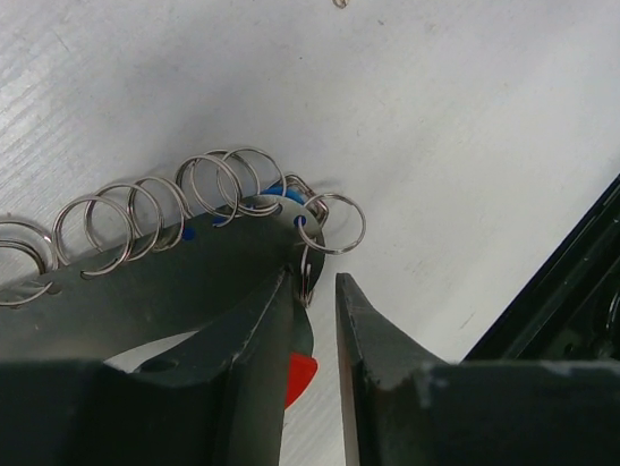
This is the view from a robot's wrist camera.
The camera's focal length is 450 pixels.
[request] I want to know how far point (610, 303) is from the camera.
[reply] around 9.0 inches
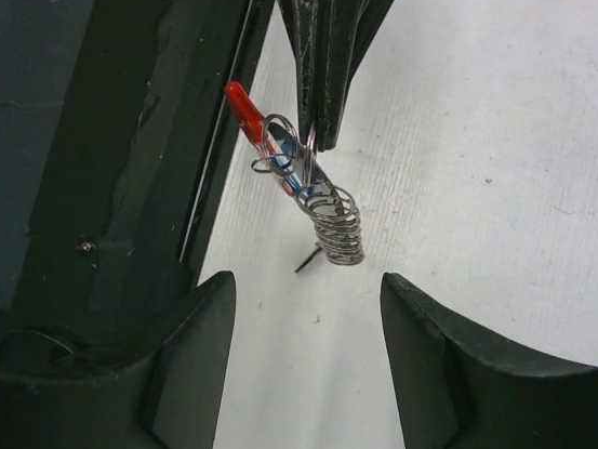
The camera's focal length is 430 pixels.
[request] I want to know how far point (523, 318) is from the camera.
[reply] around 13.9 inches
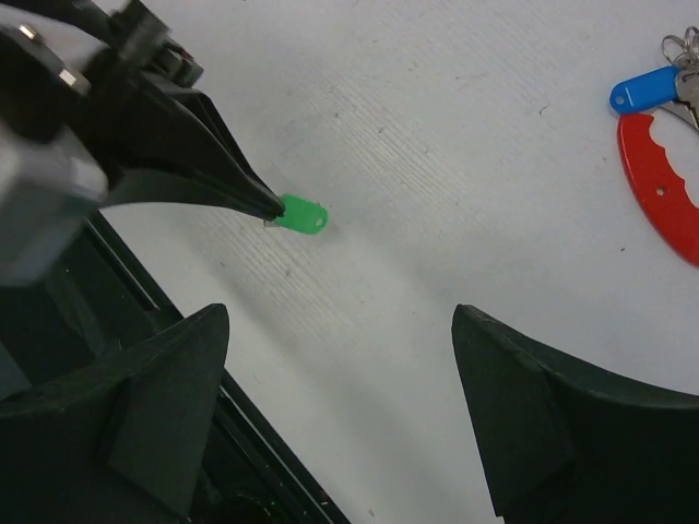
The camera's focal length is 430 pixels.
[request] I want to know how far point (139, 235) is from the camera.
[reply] around 14.6 inches
